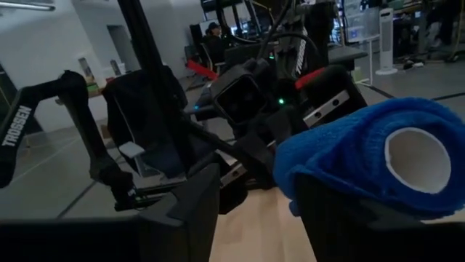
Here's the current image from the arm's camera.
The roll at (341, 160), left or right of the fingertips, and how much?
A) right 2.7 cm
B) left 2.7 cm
A) right 2.7 cm

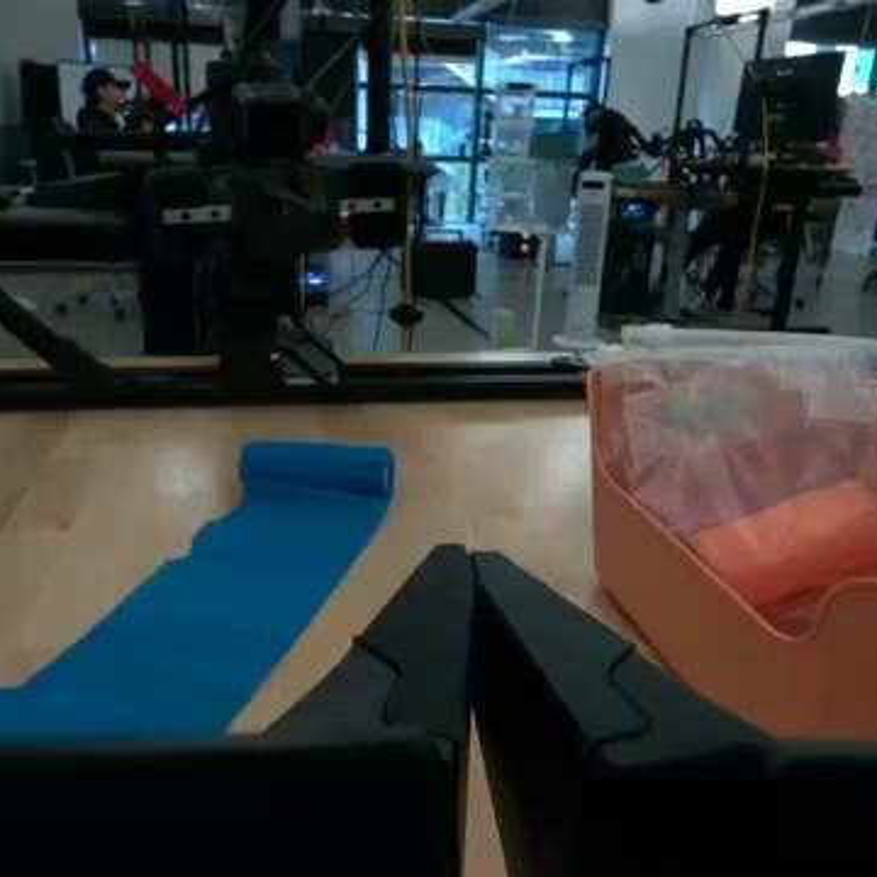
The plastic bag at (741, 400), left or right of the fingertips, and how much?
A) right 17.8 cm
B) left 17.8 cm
A) right 17.8 cm

